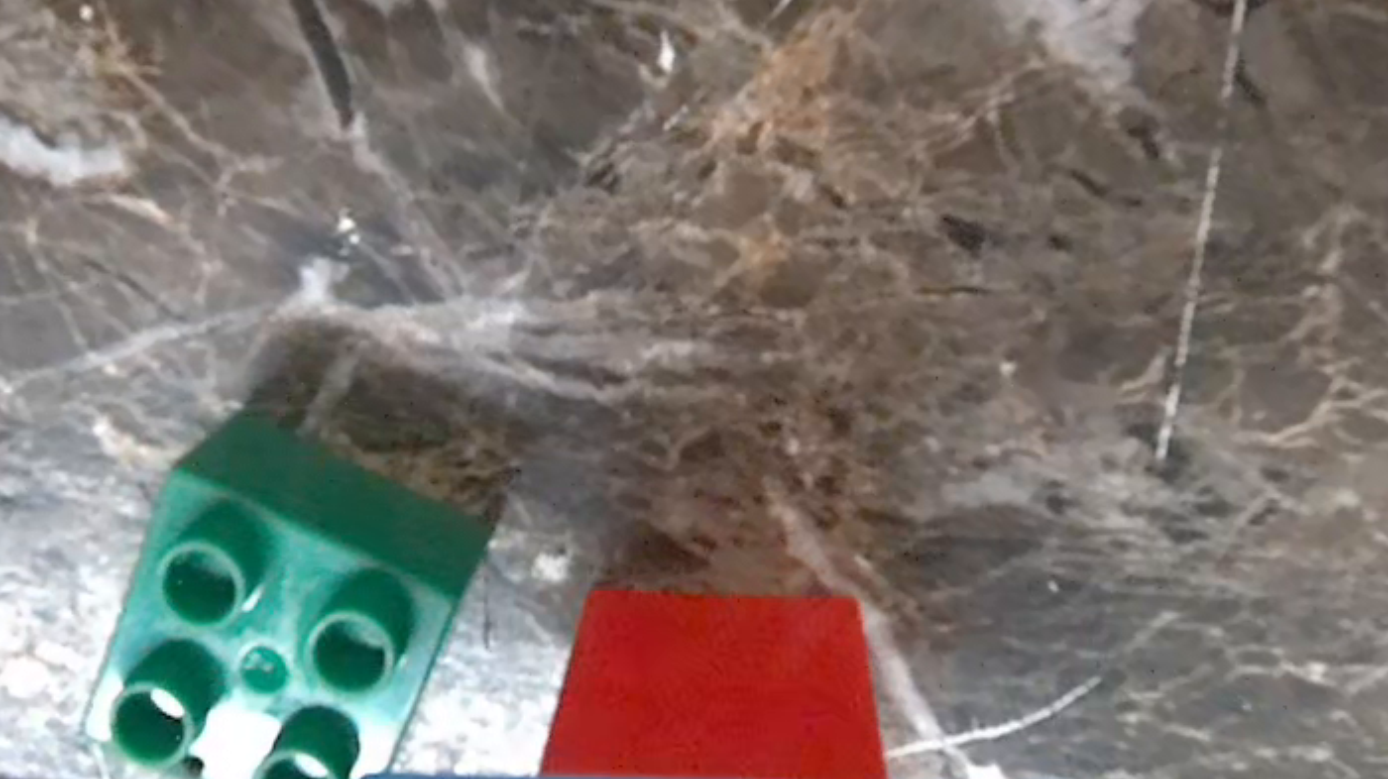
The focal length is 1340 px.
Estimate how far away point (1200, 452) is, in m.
0.150
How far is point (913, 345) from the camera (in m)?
0.148
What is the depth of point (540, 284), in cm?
14.8
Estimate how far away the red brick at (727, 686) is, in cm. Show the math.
Physical span ~ 3.2 cm
Opposite edges: (564, 681), (873, 691)
Span in pixels = sqrt((873 - 564)**2 + (691 - 681)**2) = 309 px
Distance = focal length * physical span / span in pixels = 1340 * 3.2 / 309 = 13.9 cm
